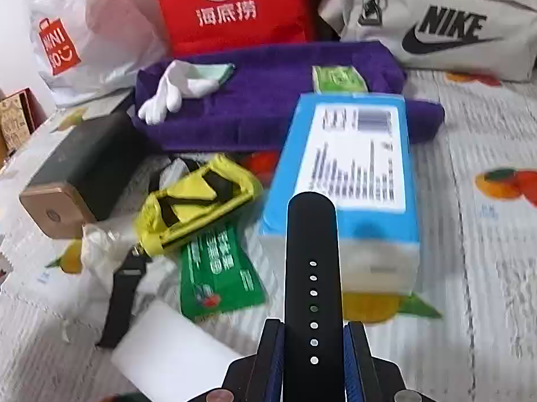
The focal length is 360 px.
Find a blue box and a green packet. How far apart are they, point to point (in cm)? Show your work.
Blue box: pixel (353, 172), depth ≈ 21.3 cm
Green packet: pixel (218, 275), depth ≈ 23.8 cm
Offset in the image plane ≈ 11.2 cm
Depth offset = 23.8 − 21.3 = 2.5 cm
Distance = √(offset in the image plane² + depth offset²) = √(11.2² + 2.5²) = 11.5 cm
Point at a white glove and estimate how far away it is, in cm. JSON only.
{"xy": [169, 95], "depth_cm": 37.0}
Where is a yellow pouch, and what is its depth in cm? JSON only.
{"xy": [198, 201], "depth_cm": 27.1}
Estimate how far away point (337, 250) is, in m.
0.136
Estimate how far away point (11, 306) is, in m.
0.235
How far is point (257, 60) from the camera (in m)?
0.452
